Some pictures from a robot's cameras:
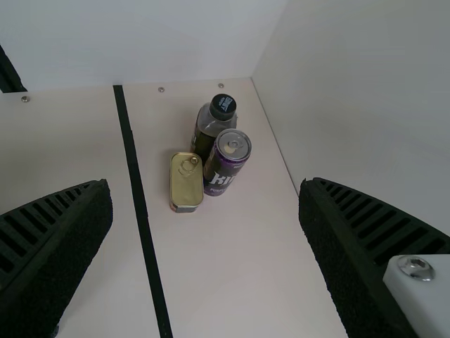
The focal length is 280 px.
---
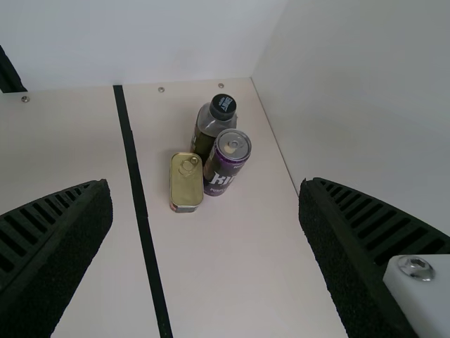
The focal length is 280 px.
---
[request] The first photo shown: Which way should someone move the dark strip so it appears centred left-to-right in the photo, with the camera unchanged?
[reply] right
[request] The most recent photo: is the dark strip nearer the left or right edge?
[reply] left
